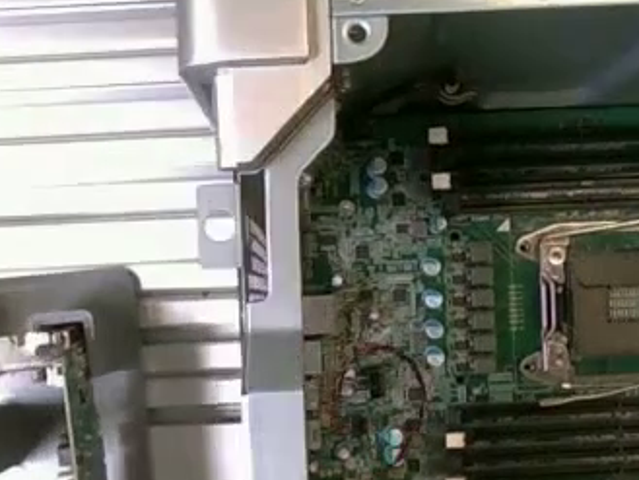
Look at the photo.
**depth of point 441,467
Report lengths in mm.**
347 mm

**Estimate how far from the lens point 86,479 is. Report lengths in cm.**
29.6 cm

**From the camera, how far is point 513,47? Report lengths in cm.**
27.5 cm

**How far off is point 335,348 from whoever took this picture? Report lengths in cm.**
35.3 cm

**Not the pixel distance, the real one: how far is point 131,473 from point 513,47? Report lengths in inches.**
10.1 in

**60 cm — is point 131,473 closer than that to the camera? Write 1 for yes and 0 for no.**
1

